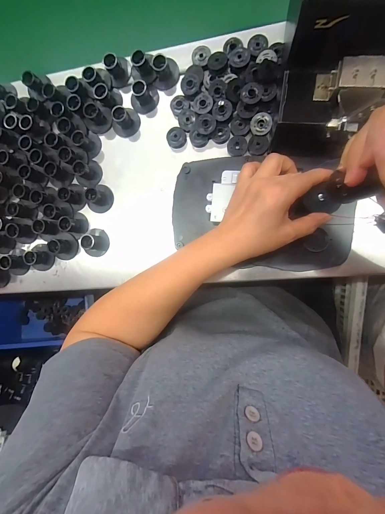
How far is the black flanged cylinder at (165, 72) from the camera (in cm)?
34.4
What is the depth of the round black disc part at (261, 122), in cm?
31.8
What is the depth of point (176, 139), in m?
0.340
